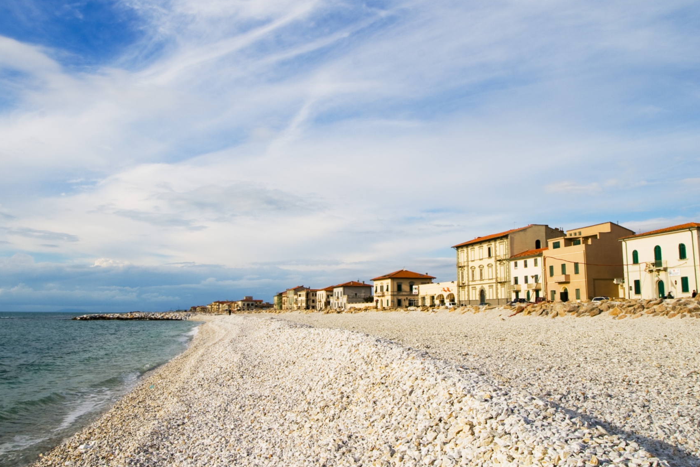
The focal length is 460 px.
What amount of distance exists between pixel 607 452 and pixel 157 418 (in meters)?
12.5

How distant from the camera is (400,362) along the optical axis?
12558mm

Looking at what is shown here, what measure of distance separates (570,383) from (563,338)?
9.05 m

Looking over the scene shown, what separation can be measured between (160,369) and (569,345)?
2066 centimetres

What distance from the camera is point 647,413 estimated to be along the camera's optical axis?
9.03 m

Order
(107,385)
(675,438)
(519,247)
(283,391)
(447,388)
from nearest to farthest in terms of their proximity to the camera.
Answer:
(675,438)
(447,388)
(283,391)
(107,385)
(519,247)

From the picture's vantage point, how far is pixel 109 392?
19.9 m

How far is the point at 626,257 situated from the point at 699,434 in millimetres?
37530

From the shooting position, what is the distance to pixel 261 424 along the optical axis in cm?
1182

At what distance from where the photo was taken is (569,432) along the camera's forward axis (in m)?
7.01

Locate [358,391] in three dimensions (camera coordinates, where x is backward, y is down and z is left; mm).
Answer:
(-12019, 4067, -215)

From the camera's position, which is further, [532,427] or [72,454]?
[72,454]

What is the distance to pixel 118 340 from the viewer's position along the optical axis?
169 ft

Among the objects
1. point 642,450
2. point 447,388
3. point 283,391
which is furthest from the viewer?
point 283,391

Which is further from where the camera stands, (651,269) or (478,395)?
(651,269)

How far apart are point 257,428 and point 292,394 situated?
2.51m

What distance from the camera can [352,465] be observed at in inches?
327

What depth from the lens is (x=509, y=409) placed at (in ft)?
26.3

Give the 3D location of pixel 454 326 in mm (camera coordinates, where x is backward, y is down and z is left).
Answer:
(-29931, 6012, -6769)

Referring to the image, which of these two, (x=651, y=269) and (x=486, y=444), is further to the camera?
(x=651, y=269)

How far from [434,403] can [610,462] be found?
3.79m

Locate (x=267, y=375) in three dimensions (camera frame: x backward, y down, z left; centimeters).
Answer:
(-1766, 536, 309)

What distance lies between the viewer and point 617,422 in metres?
8.54
